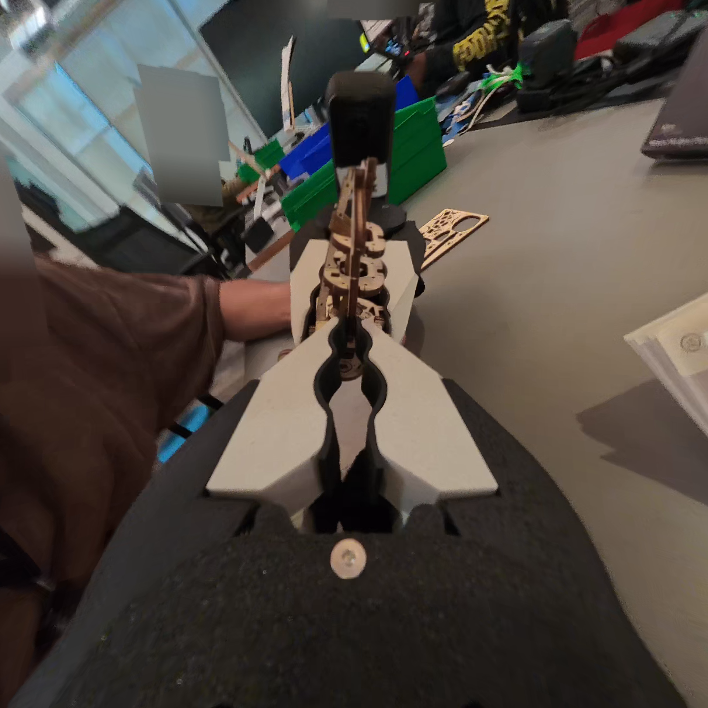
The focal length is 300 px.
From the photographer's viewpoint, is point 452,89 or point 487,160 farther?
point 452,89

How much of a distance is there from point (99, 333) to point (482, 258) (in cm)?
42.4

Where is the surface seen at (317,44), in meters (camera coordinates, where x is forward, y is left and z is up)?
(2.900, 0.358, 3.018)

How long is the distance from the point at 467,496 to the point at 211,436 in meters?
0.063

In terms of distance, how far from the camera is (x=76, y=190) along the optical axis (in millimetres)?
3941

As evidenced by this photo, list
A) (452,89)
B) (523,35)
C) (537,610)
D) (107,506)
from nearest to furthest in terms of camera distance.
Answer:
1. (537,610)
2. (107,506)
3. (452,89)
4. (523,35)

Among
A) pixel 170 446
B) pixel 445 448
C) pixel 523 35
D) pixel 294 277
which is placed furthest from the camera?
pixel 523 35

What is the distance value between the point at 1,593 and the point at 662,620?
39.3cm

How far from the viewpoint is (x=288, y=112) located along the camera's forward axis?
6.571 ft

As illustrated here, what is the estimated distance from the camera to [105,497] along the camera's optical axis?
288mm

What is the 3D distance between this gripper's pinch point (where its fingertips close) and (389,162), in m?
0.151

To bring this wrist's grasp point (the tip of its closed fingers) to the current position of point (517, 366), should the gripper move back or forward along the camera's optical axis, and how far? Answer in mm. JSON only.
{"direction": "forward", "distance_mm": 53}

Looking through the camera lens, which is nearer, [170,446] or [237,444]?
[237,444]

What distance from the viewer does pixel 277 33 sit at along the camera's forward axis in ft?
9.242

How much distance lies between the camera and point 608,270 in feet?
0.703

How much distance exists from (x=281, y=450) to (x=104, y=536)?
33.8 cm

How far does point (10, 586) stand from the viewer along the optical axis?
221 millimetres

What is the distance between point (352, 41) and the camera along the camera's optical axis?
2.918m

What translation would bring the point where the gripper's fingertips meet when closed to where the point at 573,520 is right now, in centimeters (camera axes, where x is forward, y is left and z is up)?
(-9.4, -4.4, -4.8)

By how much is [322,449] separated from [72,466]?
33.1cm

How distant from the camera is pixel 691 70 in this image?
221 mm

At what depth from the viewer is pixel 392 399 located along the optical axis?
8.8 centimetres

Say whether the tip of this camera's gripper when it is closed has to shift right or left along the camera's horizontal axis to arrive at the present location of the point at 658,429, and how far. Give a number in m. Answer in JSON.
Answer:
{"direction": "right", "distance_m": 0.147}

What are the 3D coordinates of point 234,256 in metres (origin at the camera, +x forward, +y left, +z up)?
(1.704, 0.686, 0.557)

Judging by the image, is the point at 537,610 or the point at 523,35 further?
the point at 523,35

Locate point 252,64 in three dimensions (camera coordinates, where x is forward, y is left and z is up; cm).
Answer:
(290.5, 99.4, 283.3)

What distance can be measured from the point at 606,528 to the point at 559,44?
0.594 meters
